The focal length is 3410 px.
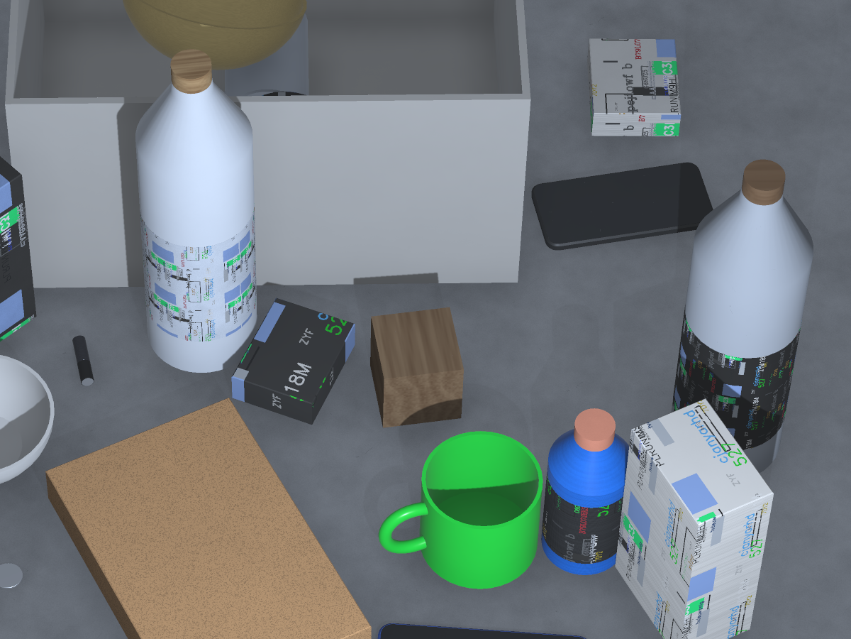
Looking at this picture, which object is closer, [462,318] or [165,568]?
[165,568]

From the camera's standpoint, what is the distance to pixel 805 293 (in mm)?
2521

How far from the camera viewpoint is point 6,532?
2.61m

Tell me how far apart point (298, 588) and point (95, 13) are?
639mm

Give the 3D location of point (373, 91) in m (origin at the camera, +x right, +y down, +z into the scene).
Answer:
(-0.044, -0.193, 2.903)

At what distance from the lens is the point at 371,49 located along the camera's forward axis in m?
2.93

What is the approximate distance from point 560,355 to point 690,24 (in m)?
0.39

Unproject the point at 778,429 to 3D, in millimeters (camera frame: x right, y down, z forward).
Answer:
(273, 85, 2639)

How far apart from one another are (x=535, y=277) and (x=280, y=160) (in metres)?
0.26

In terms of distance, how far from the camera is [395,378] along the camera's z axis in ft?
8.65

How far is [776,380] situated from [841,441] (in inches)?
5.45

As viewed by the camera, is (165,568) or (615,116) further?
(615,116)

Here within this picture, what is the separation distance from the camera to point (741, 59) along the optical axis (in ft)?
9.65

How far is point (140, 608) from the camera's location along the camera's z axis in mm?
2527

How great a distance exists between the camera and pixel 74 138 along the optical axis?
8.611 feet

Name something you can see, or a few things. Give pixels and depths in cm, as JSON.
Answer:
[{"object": "mug", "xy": [474, 510], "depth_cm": 263.0}, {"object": "battery", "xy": [83, 361], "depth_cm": 270.4}]

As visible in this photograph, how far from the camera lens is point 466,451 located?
2.60 meters

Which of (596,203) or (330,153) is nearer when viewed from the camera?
(330,153)
